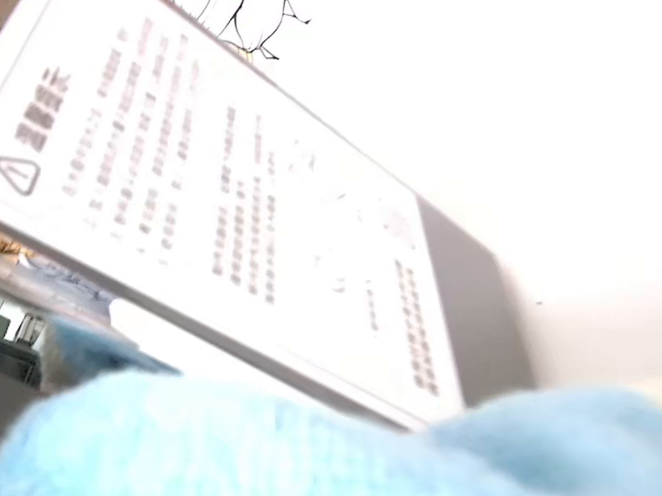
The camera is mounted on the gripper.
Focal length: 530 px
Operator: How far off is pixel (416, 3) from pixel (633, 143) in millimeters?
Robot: 198 millimetres
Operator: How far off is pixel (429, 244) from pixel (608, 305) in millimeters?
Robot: 54 millimetres
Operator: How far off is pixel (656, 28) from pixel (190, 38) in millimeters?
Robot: 161 millimetres
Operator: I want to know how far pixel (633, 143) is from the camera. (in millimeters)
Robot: 199 millimetres
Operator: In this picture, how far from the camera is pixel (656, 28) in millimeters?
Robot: 217 millimetres
